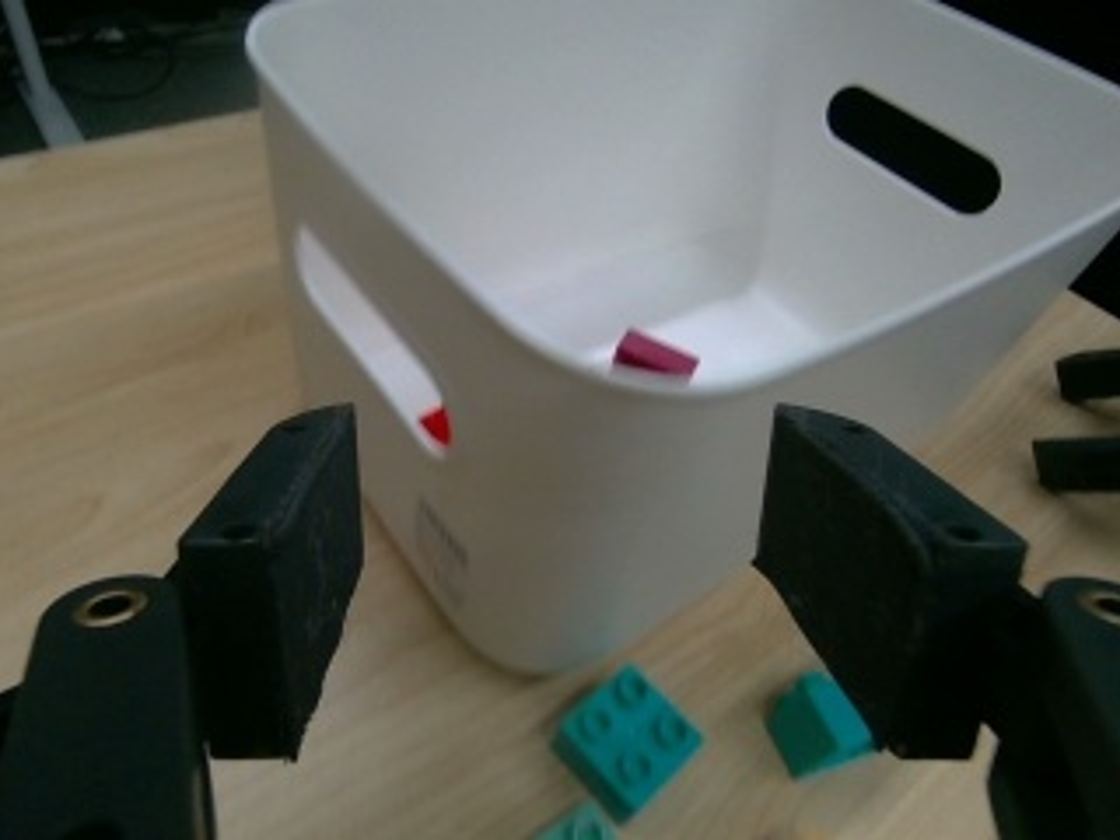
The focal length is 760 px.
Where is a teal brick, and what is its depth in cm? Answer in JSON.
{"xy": [628, 743], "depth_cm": 22.1}
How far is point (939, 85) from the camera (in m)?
0.30
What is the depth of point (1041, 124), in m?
0.27
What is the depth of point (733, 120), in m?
0.36
